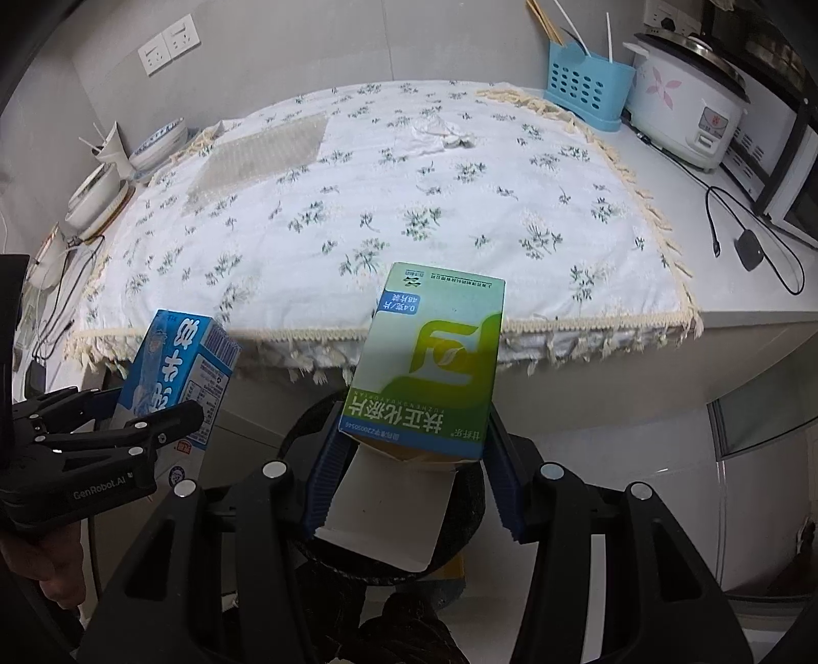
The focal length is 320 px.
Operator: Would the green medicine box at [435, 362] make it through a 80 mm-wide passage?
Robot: yes
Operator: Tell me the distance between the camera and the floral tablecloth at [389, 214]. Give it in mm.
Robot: 289 mm
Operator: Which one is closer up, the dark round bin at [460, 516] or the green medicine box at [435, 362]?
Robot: the green medicine box
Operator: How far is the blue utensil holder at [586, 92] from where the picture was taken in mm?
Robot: 360 mm
